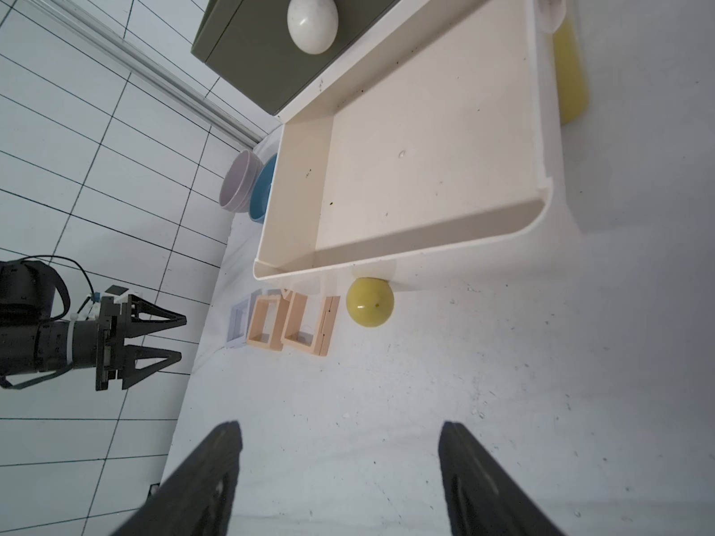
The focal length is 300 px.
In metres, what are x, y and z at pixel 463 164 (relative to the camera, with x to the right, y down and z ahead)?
(0.062, -0.057, 0.182)

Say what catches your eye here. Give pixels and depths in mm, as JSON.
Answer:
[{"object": "yellow knob", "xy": [369, 302], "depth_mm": 173}]

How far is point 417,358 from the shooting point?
10.20 inches

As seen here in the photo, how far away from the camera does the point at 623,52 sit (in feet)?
0.732

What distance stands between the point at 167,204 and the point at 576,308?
0.684 m

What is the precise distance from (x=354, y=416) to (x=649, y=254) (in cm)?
24.2

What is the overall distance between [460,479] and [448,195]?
0.141 meters

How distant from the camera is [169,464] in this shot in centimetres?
52.6

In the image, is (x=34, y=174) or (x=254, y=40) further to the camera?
(x=34, y=174)

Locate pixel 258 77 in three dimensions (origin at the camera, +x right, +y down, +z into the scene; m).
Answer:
(-0.074, -0.132, 0.218)

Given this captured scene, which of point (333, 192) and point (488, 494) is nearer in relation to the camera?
point (488, 494)

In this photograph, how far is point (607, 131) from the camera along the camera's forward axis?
214 mm

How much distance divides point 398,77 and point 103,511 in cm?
74.6

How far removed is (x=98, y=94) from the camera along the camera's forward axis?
527 mm

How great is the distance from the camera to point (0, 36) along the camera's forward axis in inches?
17.26

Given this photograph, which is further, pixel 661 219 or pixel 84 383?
pixel 84 383

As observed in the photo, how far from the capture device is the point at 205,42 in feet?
0.655

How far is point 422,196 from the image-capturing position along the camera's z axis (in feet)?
0.649
